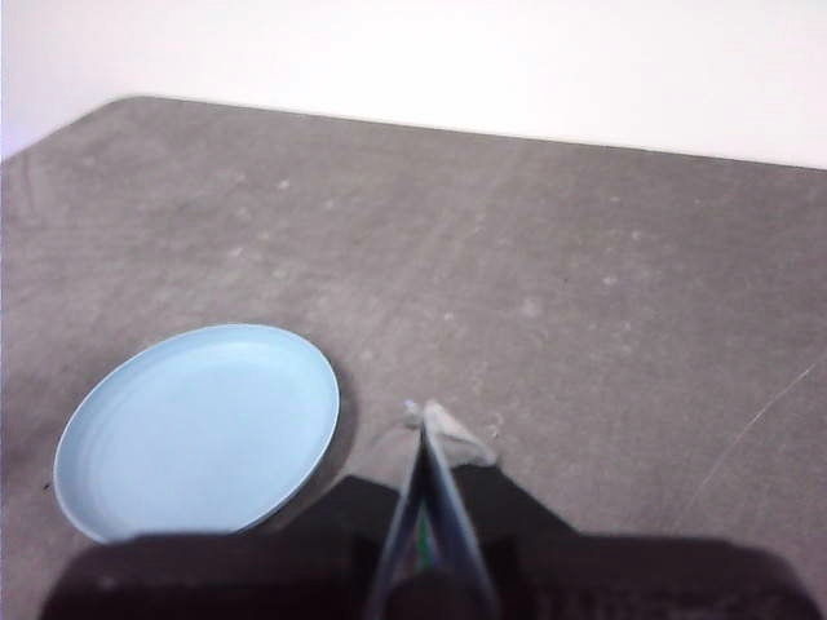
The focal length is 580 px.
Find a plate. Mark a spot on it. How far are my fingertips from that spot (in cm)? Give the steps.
Where the fingertips would meet: at (423, 420), depth ~ 13.4 cm
Plate: at (202, 433), depth ~ 44.0 cm
Forward = object depth - fingertip depth = 44.0 - 13.4 = 30.6 cm
Right of the fingertips ~ -16.7 cm
Down from the fingertips ~ 6.8 cm
Total distance = sqrt(forward**2 + right**2 + down**2) = sqrt(30.6**2 + (-16.7)**2 + 6.8**2) = 35.5 cm
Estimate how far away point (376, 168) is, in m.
0.748
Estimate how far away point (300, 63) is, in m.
0.838
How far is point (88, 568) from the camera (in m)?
0.054
